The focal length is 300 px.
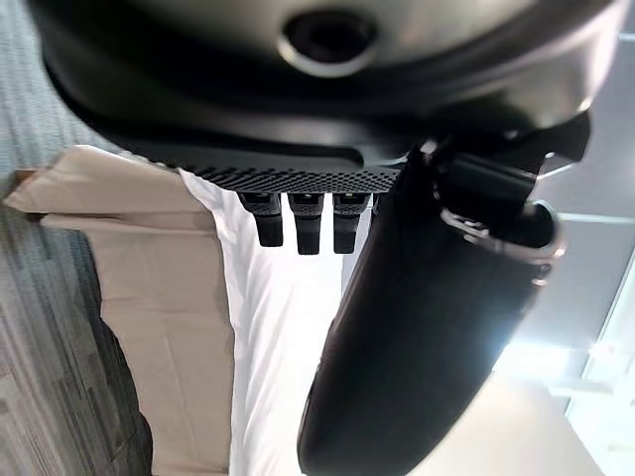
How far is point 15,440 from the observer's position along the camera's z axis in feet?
2.25

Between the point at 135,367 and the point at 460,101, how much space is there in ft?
3.63

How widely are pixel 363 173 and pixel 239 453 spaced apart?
45.92 inches

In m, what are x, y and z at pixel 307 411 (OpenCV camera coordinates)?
(-0.008, 0.050, 0.093)

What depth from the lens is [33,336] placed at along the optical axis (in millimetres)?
719

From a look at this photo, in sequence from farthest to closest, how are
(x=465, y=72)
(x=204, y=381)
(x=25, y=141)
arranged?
(x=204, y=381)
(x=25, y=141)
(x=465, y=72)

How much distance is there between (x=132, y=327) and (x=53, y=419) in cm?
29.6

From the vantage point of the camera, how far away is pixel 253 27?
4.3 cm

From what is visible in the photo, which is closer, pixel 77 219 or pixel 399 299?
pixel 399 299

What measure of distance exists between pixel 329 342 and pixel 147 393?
43.59 inches

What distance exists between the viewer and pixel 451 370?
68 mm

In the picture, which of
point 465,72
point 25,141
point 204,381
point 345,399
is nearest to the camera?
point 465,72

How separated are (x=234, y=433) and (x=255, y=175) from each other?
3.634 feet

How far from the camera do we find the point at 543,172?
64 millimetres

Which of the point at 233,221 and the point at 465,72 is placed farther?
the point at 233,221

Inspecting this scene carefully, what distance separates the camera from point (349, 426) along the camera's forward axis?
77 mm

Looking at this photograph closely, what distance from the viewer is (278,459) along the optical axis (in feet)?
3.27

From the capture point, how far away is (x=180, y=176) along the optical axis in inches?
25.14

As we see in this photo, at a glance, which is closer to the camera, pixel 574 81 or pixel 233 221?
pixel 574 81

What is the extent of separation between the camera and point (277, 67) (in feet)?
0.16

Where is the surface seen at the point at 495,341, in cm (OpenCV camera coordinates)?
(3.5, 2.0, 6.4)

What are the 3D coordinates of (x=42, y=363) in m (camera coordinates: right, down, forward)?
(-0.722, 0.286, 0.747)

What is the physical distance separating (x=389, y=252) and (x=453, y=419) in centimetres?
4.5
